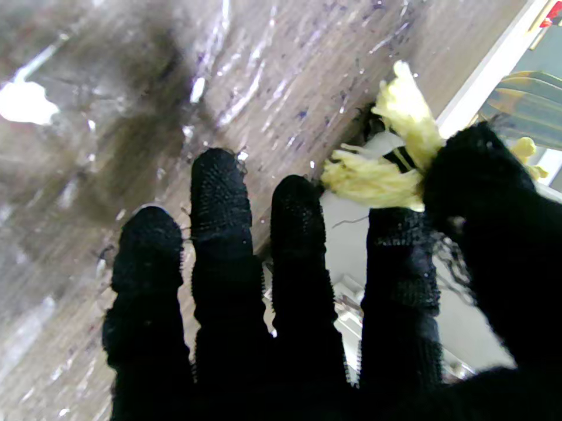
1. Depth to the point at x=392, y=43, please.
About 0.235 m.
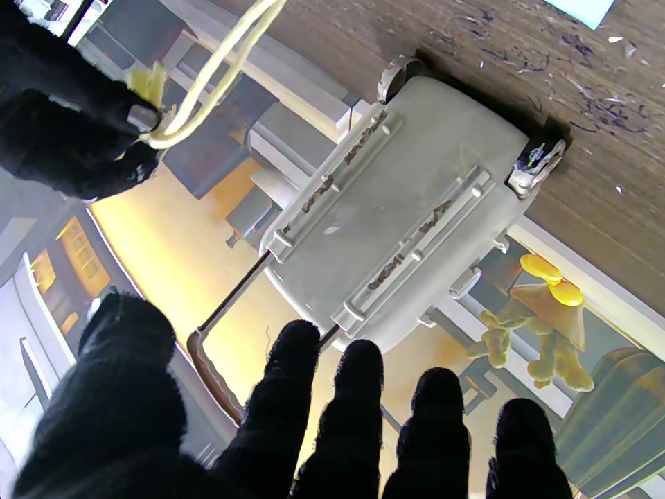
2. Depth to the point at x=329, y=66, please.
About 0.638 m.
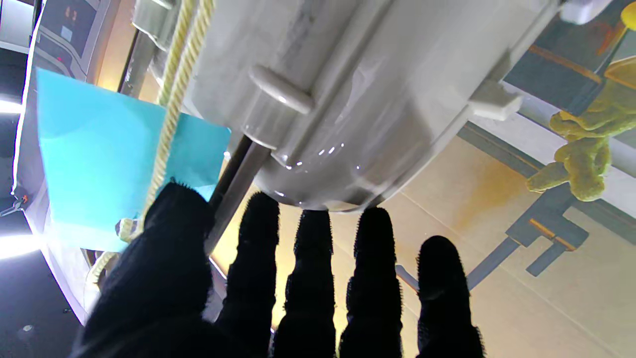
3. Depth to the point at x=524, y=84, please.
About 0.233 m.
